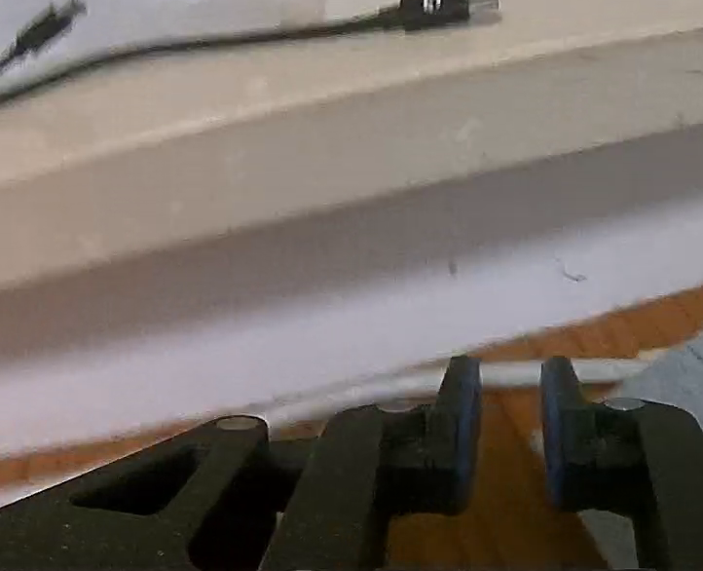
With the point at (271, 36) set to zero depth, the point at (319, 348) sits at 5.0 centimetres.
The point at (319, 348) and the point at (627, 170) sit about 11.2 centimetres from each other.
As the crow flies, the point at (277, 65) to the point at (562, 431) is 11.1 centimetres.
